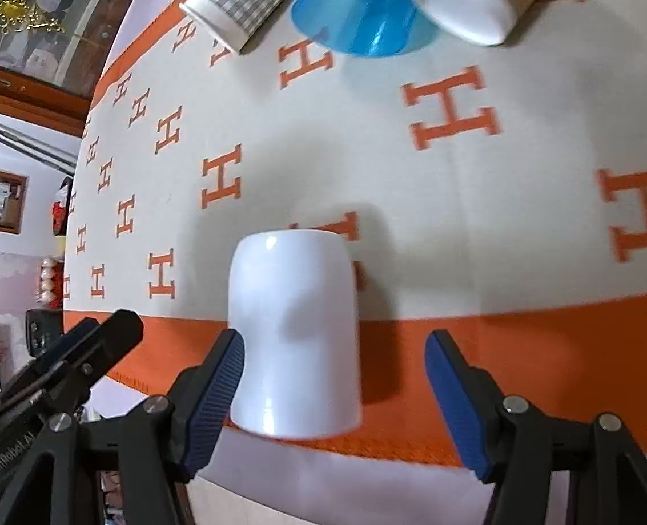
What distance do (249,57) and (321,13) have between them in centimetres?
12.0

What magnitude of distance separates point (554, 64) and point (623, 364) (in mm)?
149

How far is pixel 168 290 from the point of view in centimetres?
27.9

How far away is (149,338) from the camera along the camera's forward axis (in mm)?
294

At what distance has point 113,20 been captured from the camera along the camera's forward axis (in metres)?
1.151

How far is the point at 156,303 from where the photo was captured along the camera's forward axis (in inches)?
11.39

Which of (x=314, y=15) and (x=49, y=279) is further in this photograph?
(x=49, y=279)

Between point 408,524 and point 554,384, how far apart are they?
11.1 centimetres

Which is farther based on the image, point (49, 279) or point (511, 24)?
point (49, 279)

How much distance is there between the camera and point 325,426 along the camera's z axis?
0.442 feet

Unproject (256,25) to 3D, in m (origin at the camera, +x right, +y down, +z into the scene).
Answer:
(-0.058, -0.195, 0.238)

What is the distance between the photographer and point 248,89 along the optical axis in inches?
9.82

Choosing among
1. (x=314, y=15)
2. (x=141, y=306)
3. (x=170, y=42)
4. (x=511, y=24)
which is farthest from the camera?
(x=170, y=42)

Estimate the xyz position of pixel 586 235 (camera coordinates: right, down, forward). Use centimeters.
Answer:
(11.5, -1.0, 12.1)

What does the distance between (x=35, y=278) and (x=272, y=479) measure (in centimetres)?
155.3

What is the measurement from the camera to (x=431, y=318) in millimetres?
159

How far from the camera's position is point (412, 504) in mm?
152
